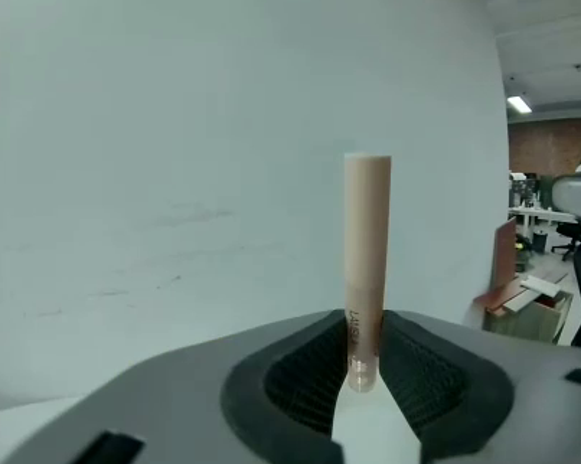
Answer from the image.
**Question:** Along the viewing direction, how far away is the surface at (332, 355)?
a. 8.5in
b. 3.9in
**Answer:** b

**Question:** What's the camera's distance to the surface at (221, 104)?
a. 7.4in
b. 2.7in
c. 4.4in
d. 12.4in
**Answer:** d

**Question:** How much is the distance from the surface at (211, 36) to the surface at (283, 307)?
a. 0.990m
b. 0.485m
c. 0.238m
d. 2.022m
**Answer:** b

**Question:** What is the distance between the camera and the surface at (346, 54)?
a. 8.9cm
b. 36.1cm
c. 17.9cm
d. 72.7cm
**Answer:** b

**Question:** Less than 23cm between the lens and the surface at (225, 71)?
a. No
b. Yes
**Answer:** a

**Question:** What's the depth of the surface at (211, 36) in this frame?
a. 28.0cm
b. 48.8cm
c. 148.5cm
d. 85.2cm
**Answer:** a

